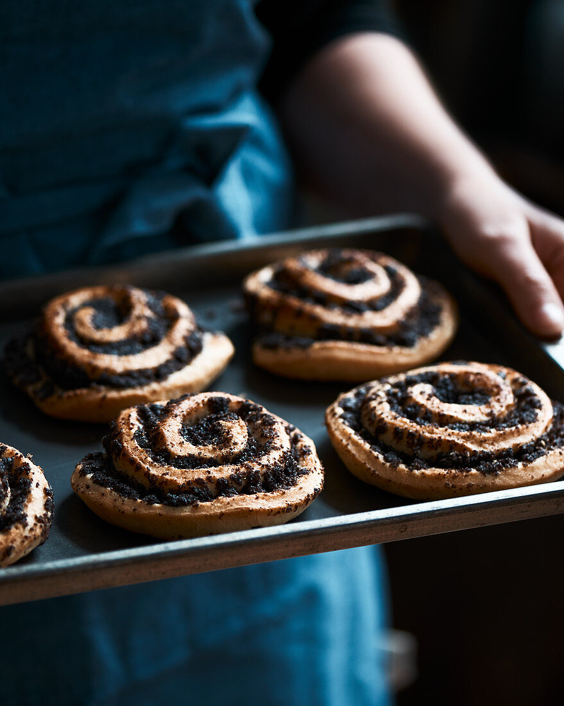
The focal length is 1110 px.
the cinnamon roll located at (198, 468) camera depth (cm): 49.5
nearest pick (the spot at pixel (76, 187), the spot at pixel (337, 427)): spot at pixel (337, 427)
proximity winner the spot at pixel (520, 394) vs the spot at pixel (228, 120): spot at pixel (520, 394)
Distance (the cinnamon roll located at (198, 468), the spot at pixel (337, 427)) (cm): 7.5
